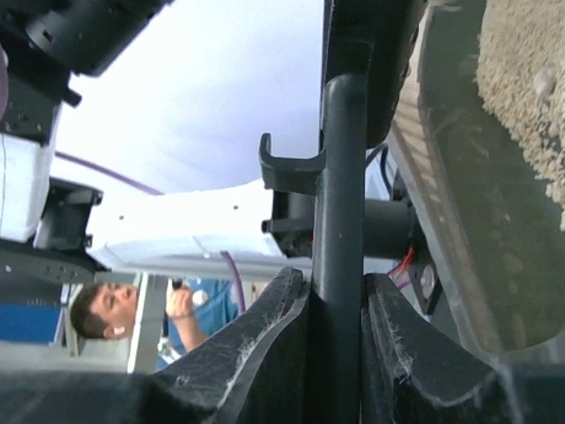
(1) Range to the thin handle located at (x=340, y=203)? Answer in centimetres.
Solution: 13 centimetres
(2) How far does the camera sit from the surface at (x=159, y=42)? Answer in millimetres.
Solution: 746 millimetres
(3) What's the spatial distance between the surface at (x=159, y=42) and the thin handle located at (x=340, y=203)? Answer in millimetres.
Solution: 679 millimetres
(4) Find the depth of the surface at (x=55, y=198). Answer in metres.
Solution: 0.57 metres
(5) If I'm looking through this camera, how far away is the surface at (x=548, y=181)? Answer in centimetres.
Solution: 30 centimetres
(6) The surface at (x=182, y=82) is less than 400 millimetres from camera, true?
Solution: No
